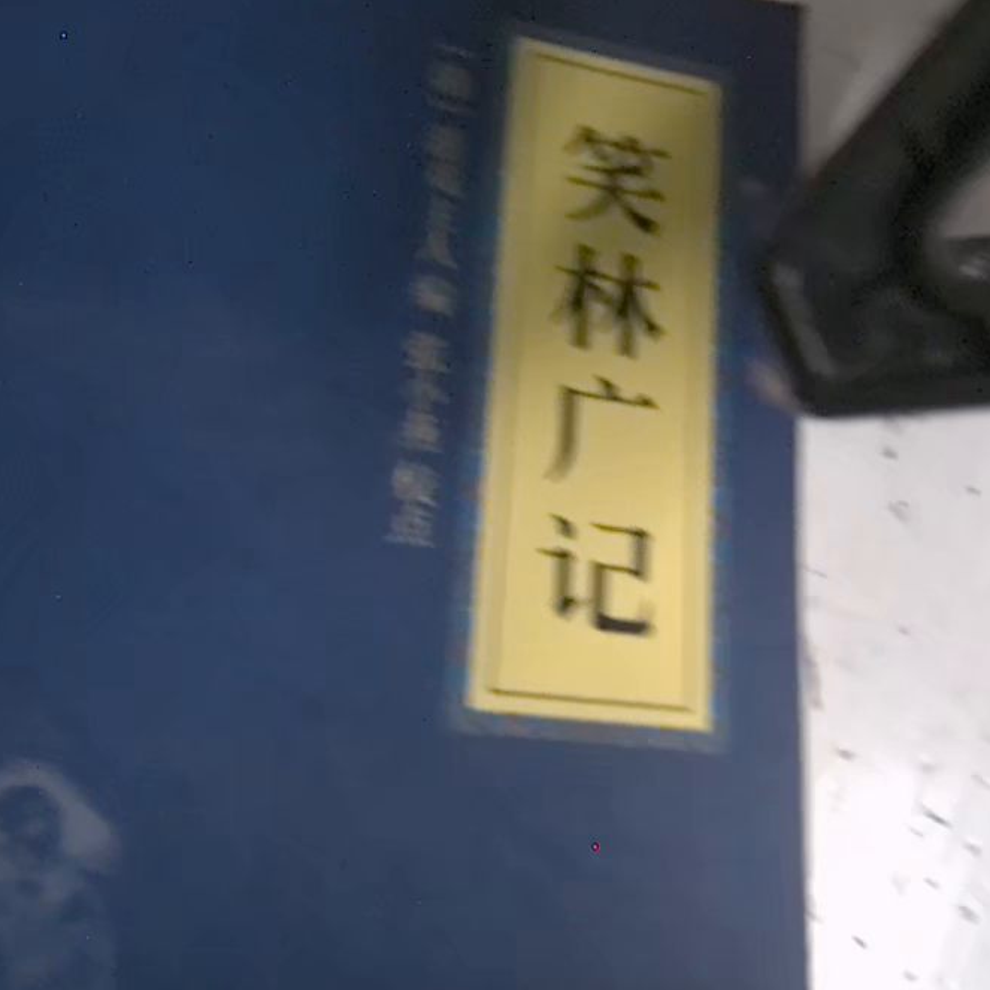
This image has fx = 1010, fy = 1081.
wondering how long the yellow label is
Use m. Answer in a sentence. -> The actual length of the yellow label is close to 0.090 m.
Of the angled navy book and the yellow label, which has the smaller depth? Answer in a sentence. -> Between the angled navy book and the yellow label, the one closer to the camera is the angled navy book.
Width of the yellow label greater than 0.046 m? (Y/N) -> N
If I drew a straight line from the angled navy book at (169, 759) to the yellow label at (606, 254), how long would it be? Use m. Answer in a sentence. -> The distance separating the angled navy book at (169, 759) and the yellow label at (606, 254) is roughly 0.083 m.
